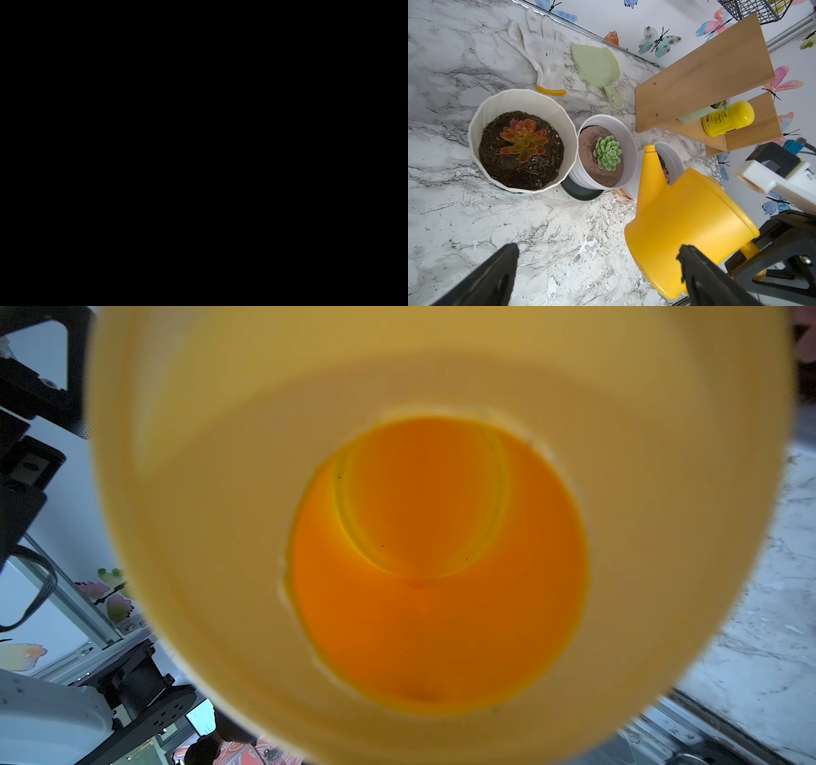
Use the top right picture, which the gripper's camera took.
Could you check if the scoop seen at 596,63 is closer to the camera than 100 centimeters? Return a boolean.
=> True
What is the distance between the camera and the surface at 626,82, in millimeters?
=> 565 millimeters
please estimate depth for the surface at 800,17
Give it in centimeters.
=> 62.2 centimeters
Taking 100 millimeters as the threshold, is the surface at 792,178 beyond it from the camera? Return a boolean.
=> True
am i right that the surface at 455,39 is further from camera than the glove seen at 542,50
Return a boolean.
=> False
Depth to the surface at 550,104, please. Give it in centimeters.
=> 26.2 centimeters
